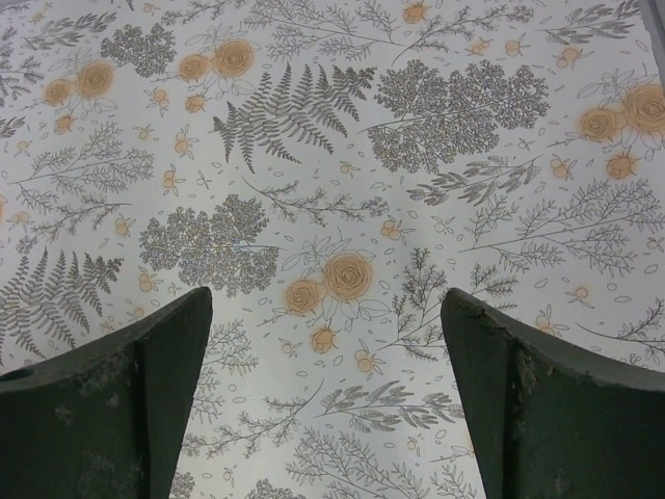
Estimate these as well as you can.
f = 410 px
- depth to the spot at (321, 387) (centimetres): 32.1
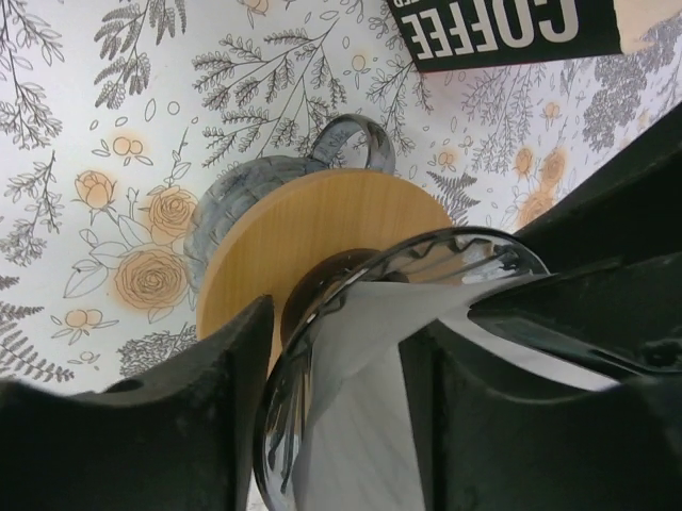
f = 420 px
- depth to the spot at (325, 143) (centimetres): 25.4
